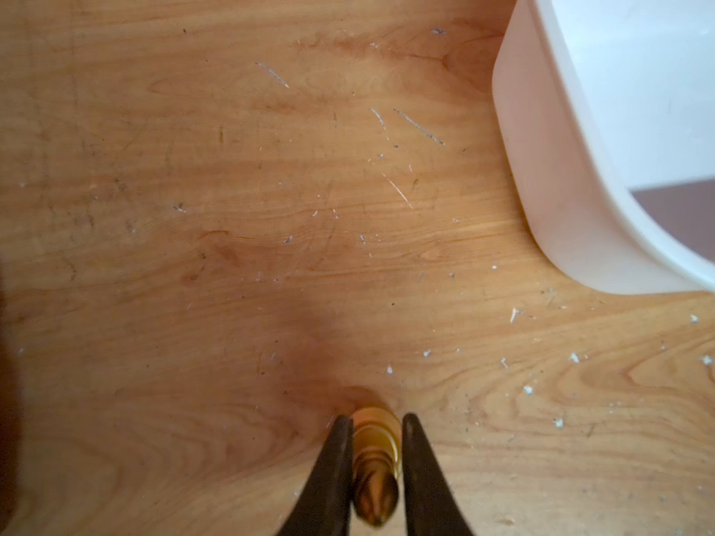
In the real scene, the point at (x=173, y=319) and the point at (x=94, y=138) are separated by 105 mm, point to point.
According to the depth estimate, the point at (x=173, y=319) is 144 mm from the camera.
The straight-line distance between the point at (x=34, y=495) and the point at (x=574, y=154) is 235 mm.
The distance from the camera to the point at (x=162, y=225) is 155 mm.
